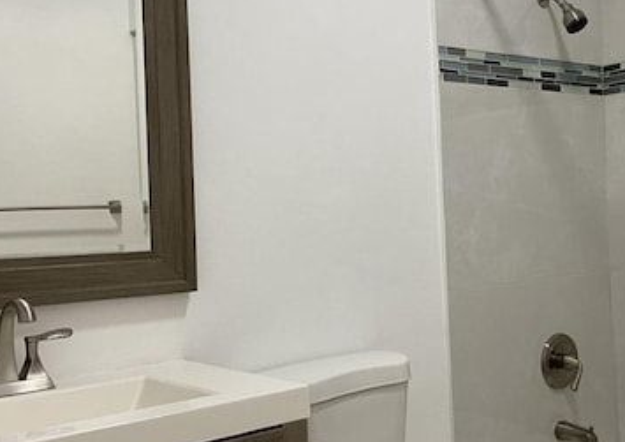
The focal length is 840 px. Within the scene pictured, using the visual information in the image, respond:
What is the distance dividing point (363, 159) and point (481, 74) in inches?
19.0

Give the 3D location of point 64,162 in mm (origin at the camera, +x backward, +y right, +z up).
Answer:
(-1627, -457, 108)

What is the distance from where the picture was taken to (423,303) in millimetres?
2140

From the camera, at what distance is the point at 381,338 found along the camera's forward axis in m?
2.05

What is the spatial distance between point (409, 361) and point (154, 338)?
0.66 metres

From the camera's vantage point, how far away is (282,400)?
1.36m

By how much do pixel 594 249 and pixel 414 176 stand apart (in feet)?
2.52

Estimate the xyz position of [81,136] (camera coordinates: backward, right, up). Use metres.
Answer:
(-1.64, -0.43, 0.16)

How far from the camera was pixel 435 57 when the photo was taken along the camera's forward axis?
216 centimetres

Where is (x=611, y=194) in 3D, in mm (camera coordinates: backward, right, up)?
(-2562, 941, 83)

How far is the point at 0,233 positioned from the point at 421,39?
1121mm

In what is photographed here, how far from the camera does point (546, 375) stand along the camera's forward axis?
2.39 m

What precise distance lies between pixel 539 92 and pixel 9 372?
1.61 m

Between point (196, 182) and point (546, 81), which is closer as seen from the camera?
point (196, 182)

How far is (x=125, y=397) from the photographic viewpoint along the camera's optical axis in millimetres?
1558

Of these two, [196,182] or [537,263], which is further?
[537,263]

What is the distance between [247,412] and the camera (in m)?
1.31

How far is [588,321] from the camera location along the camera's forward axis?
2517 mm

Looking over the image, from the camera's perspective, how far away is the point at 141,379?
158cm

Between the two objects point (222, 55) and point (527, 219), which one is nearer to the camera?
point (222, 55)

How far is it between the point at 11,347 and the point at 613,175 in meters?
1.83
